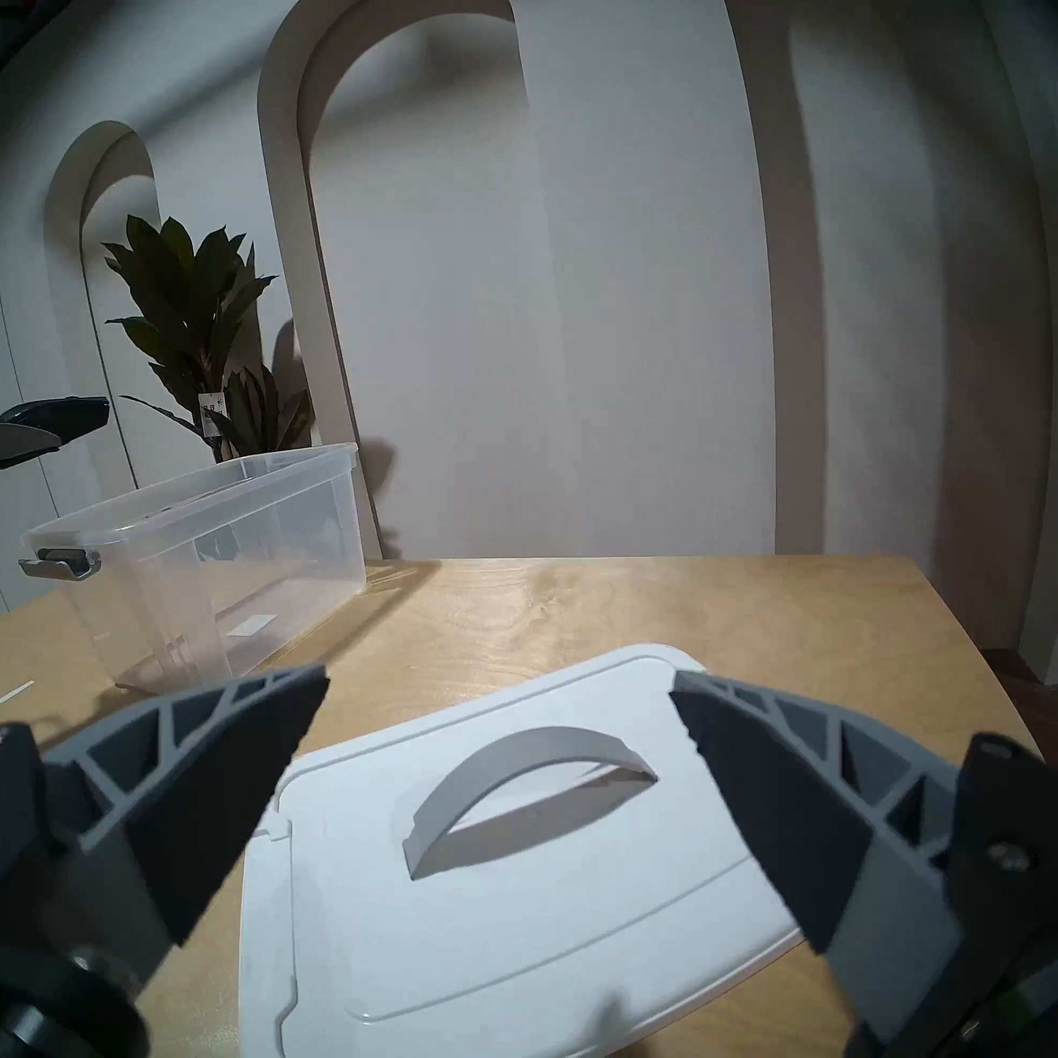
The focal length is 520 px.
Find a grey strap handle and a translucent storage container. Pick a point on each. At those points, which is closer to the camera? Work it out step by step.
Grey strap handle: at (526, 751), depth: about 22.8 cm
Translucent storage container: at (189, 575), depth: about 37.5 cm
Compare the depths: 22.8 < 37.5
Answer: grey strap handle
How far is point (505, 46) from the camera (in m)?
1.23
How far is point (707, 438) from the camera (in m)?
1.25
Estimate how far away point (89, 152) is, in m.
1.67
